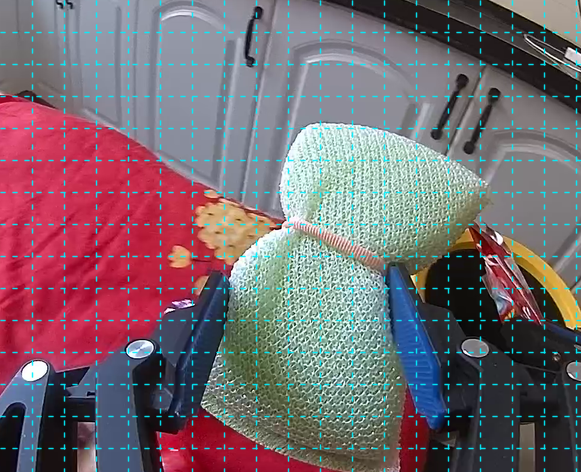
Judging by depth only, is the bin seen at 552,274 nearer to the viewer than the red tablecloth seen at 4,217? no
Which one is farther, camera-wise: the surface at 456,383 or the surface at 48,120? the surface at 48,120
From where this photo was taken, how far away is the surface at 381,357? 0.106 metres
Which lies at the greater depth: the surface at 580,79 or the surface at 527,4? the surface at 527,4
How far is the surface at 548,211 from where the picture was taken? 0.564 metres
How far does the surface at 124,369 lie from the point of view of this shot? 0.070 metres
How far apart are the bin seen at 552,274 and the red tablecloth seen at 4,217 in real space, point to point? 0.657 metres
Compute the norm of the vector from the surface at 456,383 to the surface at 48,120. 0.450 metres
